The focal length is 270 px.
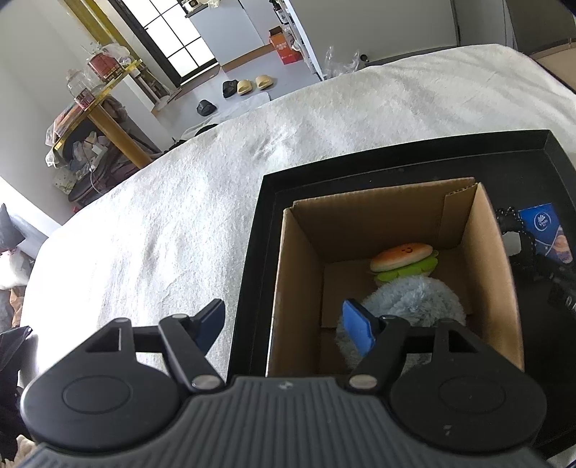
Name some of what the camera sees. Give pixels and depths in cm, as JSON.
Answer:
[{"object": "black tray", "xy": [403, 158], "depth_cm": 27.7}, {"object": "cardboard box", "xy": [346, 288], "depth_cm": 23.3}]

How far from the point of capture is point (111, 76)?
25.79 inches

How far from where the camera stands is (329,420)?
1.84 inches

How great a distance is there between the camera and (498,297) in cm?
11.9

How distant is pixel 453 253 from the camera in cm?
20.2

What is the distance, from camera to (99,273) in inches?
18.37

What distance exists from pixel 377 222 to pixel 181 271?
0.273 m

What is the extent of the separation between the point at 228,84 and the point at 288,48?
0.493m

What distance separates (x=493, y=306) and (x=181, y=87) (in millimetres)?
3105

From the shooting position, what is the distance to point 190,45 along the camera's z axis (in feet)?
6.875

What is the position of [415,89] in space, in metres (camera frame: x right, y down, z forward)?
(0.219, -0.250, 0.357)

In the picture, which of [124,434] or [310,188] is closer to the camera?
[124,434]

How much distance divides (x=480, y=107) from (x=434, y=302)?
1.118 ft

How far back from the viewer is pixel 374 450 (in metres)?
0.037

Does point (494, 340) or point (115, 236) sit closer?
point (494, 340)

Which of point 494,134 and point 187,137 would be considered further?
point 187,137

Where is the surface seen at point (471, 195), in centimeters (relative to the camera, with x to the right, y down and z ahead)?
(12.8, -3.0, 15.0)

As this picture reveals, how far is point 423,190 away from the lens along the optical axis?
16.2cm
